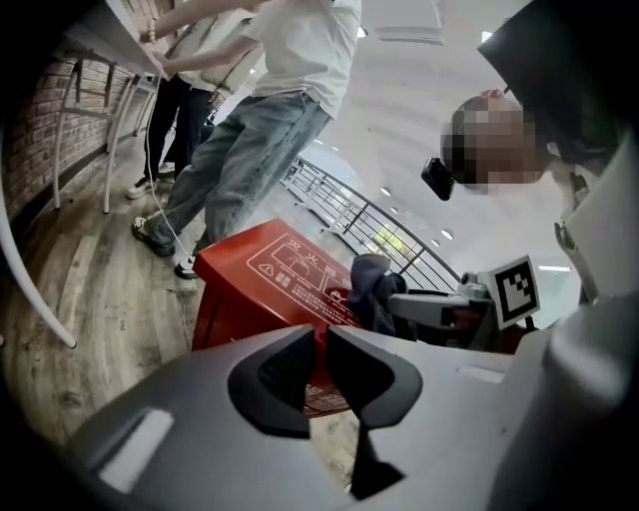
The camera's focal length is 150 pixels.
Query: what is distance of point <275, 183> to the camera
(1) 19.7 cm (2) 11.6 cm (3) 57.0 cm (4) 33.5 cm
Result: (3) 57.0 cm
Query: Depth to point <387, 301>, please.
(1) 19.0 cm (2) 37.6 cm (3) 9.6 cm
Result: (1) 19.0 cm
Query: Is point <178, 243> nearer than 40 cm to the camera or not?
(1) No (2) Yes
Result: (1) No
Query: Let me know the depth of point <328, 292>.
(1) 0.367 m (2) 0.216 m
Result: (2) 0.216 m
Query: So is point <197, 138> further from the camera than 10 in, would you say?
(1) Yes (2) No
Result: (1) Yes
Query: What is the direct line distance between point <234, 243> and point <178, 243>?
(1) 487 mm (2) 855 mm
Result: (2) 855 mm
